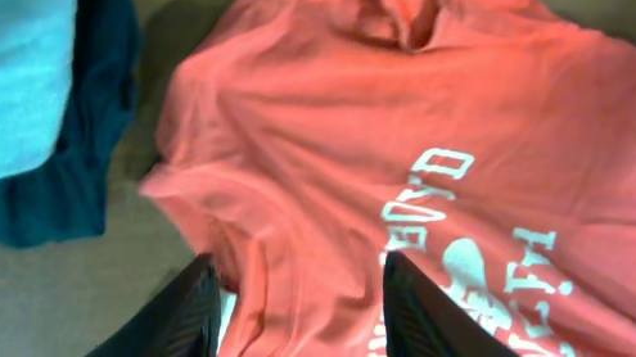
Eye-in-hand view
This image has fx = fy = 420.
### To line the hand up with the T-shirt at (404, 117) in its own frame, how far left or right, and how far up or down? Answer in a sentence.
Move 0.06 m to the right and 0.04 m down.

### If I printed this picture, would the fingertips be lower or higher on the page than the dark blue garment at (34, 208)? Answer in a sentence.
The fingertips are lower in the picture.

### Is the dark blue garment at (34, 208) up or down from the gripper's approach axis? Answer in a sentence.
It's down.

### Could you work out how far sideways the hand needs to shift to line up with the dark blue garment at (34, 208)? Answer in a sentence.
It comes to 0.12 m to the left.

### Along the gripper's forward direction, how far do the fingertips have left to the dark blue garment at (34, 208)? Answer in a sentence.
That'd be 0.08 m.

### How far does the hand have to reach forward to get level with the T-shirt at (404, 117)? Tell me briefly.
0.17 m.

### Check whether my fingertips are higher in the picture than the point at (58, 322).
Yes.

